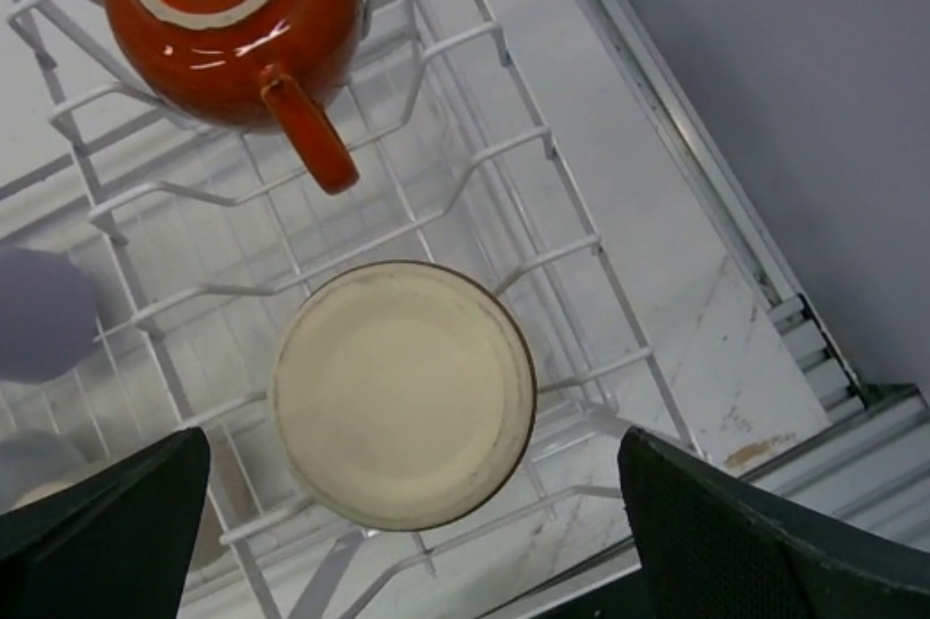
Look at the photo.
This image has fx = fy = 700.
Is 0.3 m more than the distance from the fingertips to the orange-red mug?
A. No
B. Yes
B. Yes
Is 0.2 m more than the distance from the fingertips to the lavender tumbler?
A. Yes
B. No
B. No
